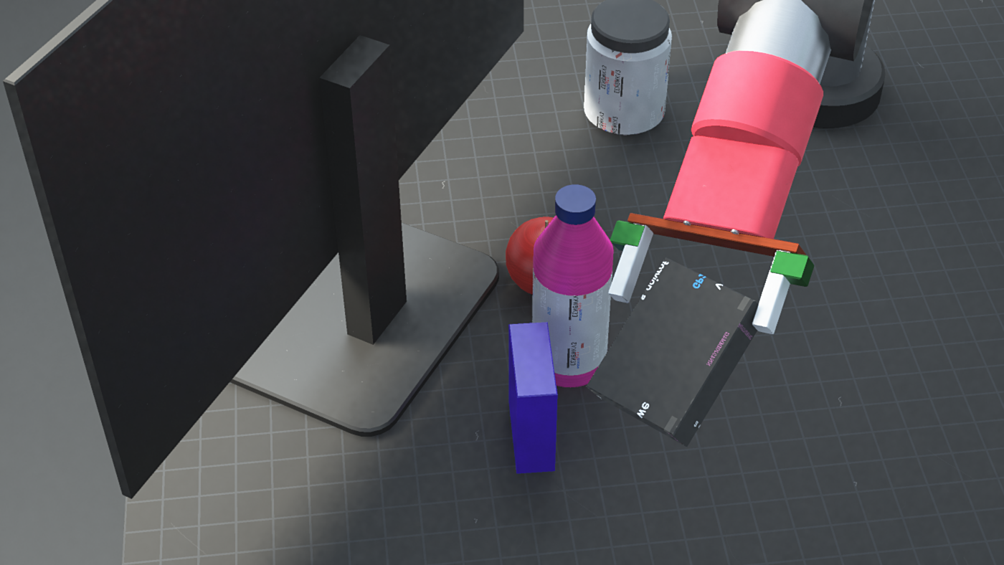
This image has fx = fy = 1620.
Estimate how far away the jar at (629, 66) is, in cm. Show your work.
True size: about 7.5 cm
Edge pixels: (586, 65), (668, 68)
Size in pixels = sqrt((668 - 586)^2 + (68 - 65)^2) = 82 px
Distance from the camera = focal length * true size / size in pixels = 1620 * 7.5 / 82 = 148.2 cm
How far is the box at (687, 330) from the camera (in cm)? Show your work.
True size: about 9.9 cm
Edge pixels: (635, 417), (717, 282)
Size in pixels = sqrt((717 - 635)^2 + (417 - 282)^2) = 158 px
Distance from the camera = focal length * true size / size in pixels = 1620 * 9.9 / 158 = 101.5 cm
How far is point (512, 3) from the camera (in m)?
1.416
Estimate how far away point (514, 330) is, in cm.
122.3
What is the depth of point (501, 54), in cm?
143.3
